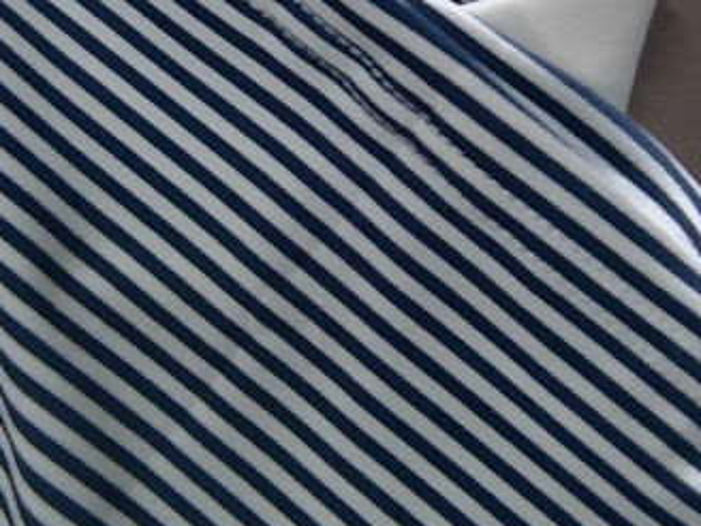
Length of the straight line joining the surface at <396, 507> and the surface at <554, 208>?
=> 6.6 centimetres
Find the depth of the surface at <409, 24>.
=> The depth is 18.5 centimetres.
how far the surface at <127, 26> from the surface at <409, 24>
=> That's roughly 5.8 centimetres.
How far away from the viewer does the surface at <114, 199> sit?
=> I'd estimate 19.7 centimetres.
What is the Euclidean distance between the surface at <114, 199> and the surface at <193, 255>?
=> approx 2.0 centimetres
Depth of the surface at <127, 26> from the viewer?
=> Looks like 19.9 centimetres.
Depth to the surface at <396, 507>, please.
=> Depth: 19.4 centimetres.
